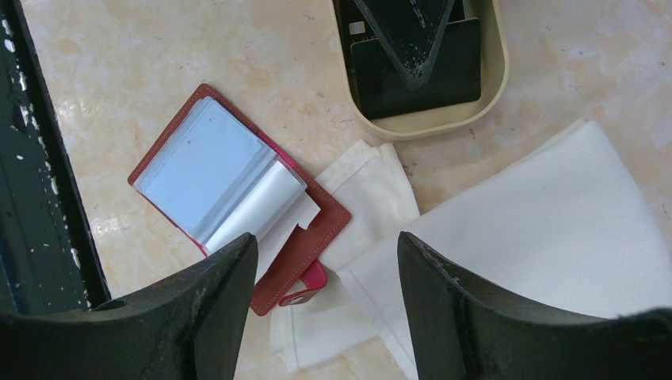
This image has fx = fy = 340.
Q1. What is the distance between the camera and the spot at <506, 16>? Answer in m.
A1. Estimated at 0.248 metres.

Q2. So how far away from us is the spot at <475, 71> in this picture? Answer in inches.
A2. The depth is 9.5 inches.

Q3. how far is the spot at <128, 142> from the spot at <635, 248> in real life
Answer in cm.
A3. It comes to 37.9 centimetres.

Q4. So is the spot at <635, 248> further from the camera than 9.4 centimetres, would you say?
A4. Yes

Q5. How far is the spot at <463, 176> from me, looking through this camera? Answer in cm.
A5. I'd estimate 25.4 centimetres.

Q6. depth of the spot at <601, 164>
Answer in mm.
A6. 214 millimetres from the camera.

